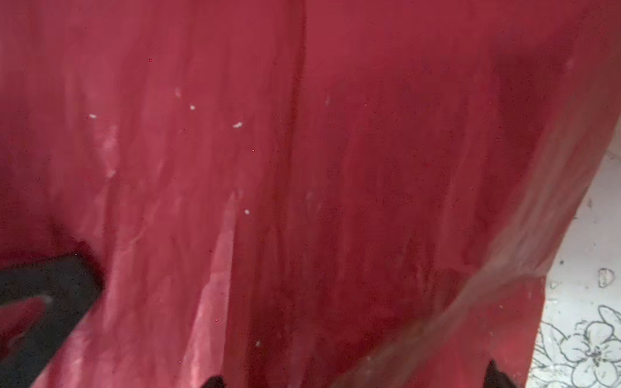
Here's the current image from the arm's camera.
the spot at (613,184) depth from viewpoint - 127 millimeters
Euclidean distance the spot at (31,348) to the spot at (613,184) - 197 millimeters
sensor-to-spot at (594,248) distance - 131 millimeters
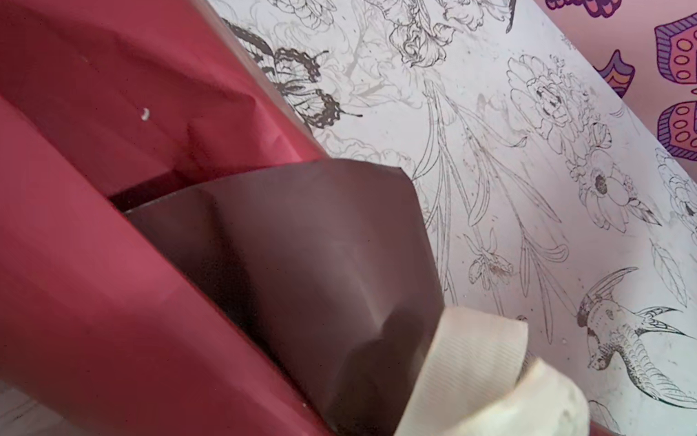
the spot at (497,59) depth from viewpoint - 395 millimeters
Euclidean distance the spot at (593,299) to the spot at (3,387) - 317 millimeters
sensor-to-spot at (628,335) distance - 308 millimeters
